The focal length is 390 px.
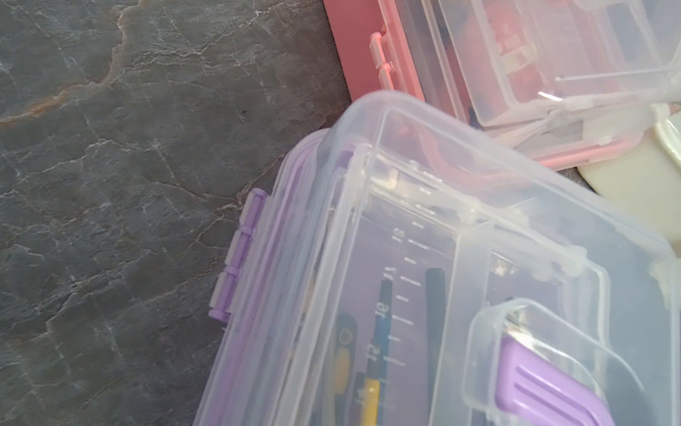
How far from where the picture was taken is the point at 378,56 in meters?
0.206

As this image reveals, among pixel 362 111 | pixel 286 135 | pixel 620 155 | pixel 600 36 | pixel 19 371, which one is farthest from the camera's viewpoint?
pixel 620 155

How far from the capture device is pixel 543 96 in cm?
17.3

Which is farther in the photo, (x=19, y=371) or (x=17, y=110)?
(x=17, y=110)

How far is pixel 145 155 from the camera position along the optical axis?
210 mm

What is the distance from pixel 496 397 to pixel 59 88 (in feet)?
0.791

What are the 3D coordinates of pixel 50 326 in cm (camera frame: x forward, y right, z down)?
(17.4, -13.6, 5.0)

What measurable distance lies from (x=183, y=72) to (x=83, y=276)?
0.395 feet

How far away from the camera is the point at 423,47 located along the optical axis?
19.9 centimetres

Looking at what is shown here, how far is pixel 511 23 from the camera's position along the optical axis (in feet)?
0.580

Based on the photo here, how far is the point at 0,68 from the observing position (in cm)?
19.6

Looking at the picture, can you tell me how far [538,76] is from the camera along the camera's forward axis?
6.91 inches

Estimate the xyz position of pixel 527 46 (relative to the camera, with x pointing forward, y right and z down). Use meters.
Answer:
(0.176, 0.081, -0.067)

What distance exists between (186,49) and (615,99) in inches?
9.07

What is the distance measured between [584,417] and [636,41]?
0.168 m

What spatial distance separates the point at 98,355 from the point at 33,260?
5.2 cm

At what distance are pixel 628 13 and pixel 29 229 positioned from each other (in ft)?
0.982

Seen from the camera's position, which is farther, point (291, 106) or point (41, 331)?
point (291, 106)

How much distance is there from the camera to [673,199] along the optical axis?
0.936 ft

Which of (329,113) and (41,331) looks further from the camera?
(329,113)

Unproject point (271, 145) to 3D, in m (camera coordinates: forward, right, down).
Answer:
(0.239, -0.043, -0.038)

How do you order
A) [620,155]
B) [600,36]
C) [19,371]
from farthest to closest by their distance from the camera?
[620,155]
[600,36]
[19,371]

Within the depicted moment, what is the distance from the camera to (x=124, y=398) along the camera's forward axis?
177 mm
